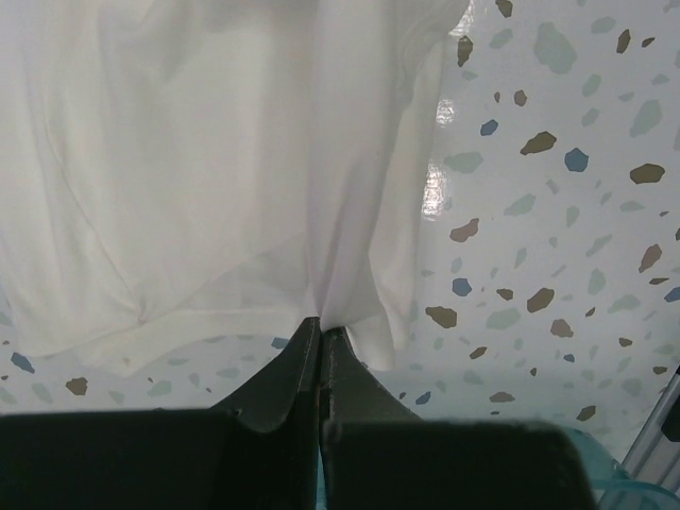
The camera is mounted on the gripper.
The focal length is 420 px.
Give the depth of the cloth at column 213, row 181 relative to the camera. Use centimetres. It's about 22.8 centimetres away.
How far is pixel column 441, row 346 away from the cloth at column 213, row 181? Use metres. I'd say 0.190 metres.
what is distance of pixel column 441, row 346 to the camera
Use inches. It's roughly 11.7 inches from the lens.
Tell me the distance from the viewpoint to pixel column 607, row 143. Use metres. Looks like 0.229 metres.
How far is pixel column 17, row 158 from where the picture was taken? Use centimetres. Approximately 21.7 centimetres.
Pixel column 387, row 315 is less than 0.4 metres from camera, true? yes
